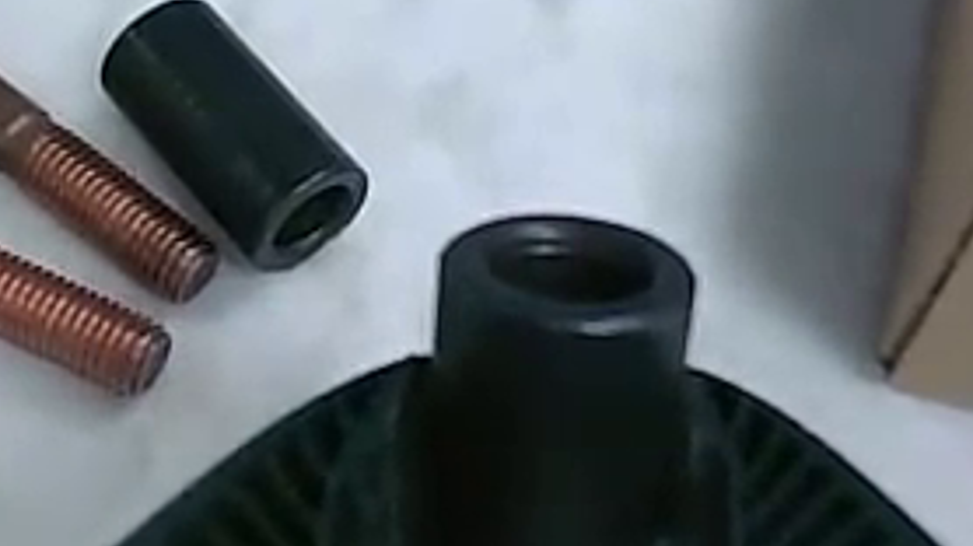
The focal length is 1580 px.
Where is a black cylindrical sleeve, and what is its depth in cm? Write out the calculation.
Pixel: (558, 502)
Endpoints: (407, 450), (665, 501)
Span in pixels = sqrt((665 - 407)^2 + (501 - 450)^2) = 263 px
Real span ≈ 2.0 cm
Depth = focal length * real span / span in pixels = 1580 * 2.0 / 263 = 12.0 cm
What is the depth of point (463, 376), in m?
0.12
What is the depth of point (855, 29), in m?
0.21
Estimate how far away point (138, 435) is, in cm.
17.7
